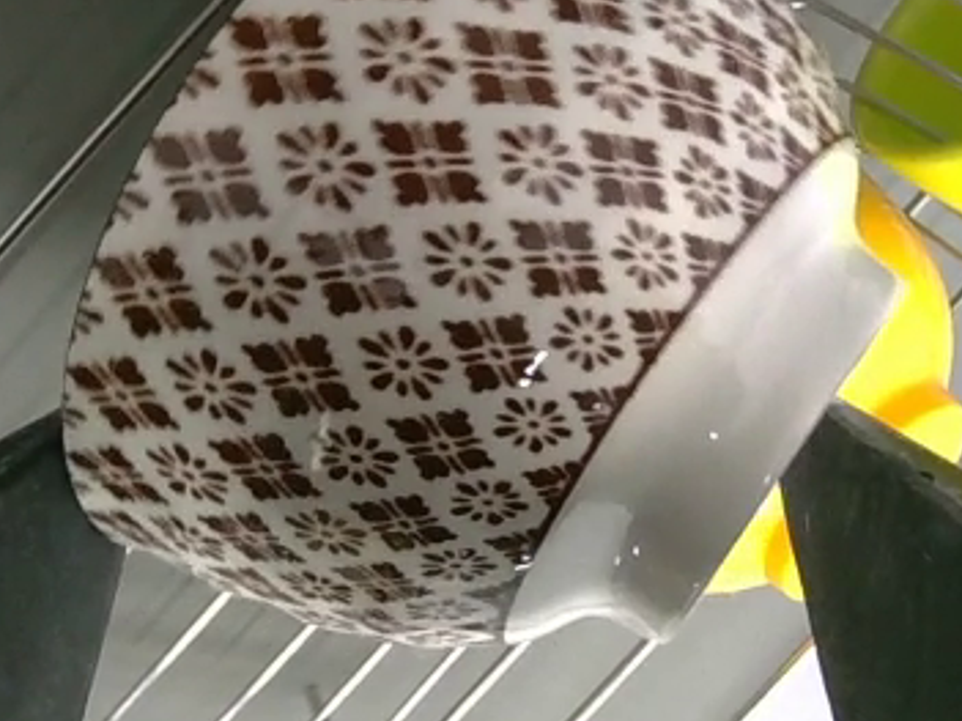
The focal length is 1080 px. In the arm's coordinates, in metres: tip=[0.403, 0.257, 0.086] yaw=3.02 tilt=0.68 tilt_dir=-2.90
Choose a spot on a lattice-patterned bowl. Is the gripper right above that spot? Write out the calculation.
Lattice-patterned bowl: at (486, 286)
Where the gripper would land: (243, 210)
Gap right in the picture: about -0.019 m (as if seen from straight overhead; perspective puts the point's pixel right of the landing spot)
Gap up in the picture: about 0.051 m (as if seen from straight overhead; perspective puts the point's pixel below the landing spot)
Picture right, in the arm's axes = (cos(yaw), sin(yaw)) = (cos(3.02), sin(3.02)) = (-0.993, 0.121)
Picture up, in the arm's axes = (-sin(yaw), cos(yaw)) = (-0.121, -0.993)
Move = gap right * picture right + gap up * picture up = -0.019 * (-0.993, 0.121) + 0.051 * (-0.121, -0.993) = (0.013, -0.053) m
Goal = tip + move = (0.403, 0.257) + (0.013, -0.053) = (0.416, 0.204) m
Length of the move = sqrt(0.013^2 + (-0.053)^2) = 0.055 m
Lined up (within 0.02 m)? 0.055 >= 0.02, so no
